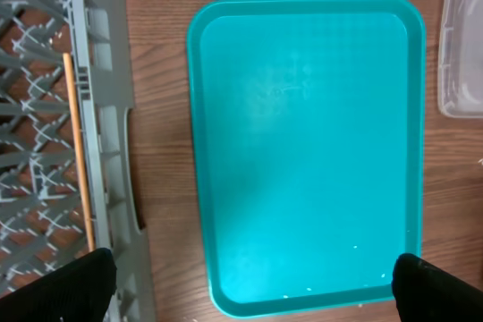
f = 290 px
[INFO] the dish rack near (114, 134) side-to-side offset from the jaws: left 14.8 cm
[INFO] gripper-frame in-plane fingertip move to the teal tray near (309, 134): right 7.1 cm; down 6.5 cm
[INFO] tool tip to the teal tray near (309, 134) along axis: 29.2 cm
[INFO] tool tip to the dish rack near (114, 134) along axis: 21.4 cm
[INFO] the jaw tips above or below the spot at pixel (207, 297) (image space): above
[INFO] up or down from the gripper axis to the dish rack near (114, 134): down
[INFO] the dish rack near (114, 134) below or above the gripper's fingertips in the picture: above
